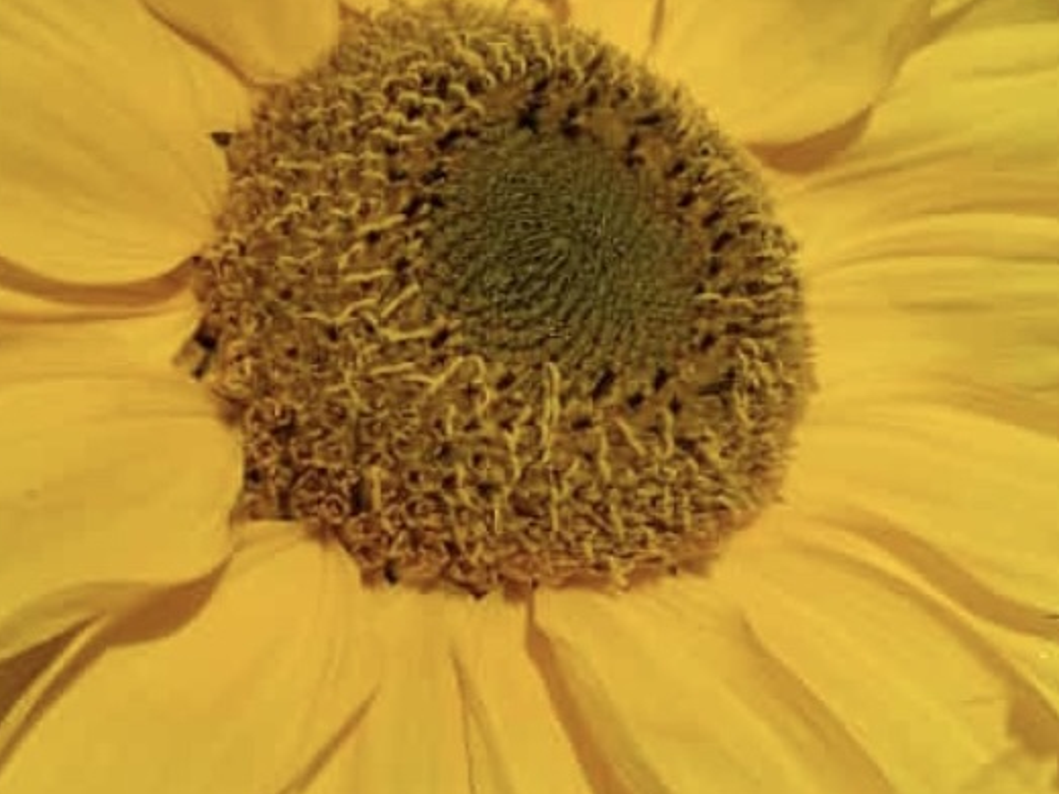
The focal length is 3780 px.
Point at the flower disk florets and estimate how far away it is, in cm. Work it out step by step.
Position in the image: (497, 310)
Endpoints: (245, 129), (768, 497)
Size in pixels = sqrt((768 - 245)**2 + (497 - 129)**2) = 639 px
Physical size ~ 5.6 cm
Distance = focal length * physical size / size in pixels = 3780 * 5.6 / 639 = 33.1 cm
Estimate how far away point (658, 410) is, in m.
0.331
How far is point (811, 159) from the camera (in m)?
0.346
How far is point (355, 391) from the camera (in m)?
0.319
